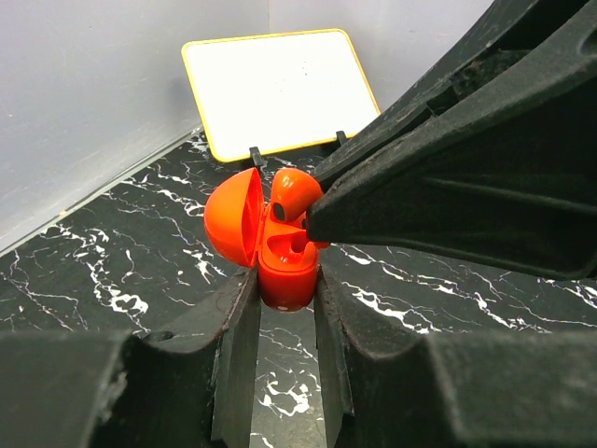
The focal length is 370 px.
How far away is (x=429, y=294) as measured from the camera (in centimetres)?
40.4

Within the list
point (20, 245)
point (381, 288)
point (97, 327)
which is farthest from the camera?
point (20, 245)

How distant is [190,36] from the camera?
0.610 meters

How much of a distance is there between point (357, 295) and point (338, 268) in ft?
0.140

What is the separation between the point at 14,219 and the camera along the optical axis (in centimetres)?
45.8

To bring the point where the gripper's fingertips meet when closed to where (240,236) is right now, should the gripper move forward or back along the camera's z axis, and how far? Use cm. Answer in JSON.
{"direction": "back", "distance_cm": 3.6}

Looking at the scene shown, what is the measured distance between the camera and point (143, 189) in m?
0.527

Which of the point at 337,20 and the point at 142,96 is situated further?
the point at 337,20

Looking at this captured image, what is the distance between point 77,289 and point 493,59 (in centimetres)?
43.1

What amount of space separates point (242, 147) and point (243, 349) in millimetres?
477

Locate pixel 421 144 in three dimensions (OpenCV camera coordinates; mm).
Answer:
(32, -21, 91)

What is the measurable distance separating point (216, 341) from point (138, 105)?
0.588m

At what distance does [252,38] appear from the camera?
0.603 meters

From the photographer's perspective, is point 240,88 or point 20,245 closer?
point 20,245

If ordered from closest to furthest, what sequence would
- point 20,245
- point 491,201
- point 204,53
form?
point 491,201 → point 20,245 → point 204,53

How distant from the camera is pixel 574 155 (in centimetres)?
8.8

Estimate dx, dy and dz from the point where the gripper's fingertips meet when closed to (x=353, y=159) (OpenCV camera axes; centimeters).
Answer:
(2.0, -3.9, -4.0)

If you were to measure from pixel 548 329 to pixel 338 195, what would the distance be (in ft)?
1.280

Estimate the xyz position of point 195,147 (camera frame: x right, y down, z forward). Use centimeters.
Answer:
(-16.2, -13.2, 61.3)

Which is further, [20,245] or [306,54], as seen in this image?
[306,54]

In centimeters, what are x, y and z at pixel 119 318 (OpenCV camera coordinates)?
(-17.6, 9.4, 37.1)

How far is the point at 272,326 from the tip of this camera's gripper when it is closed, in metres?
0.236

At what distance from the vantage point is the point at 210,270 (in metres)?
0.421

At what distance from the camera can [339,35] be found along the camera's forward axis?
2.137 ft

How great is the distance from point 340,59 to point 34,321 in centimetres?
58.8

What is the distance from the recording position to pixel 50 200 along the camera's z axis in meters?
0.491

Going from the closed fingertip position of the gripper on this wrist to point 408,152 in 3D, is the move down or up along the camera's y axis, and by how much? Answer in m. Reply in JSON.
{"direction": "up", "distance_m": 0.038}
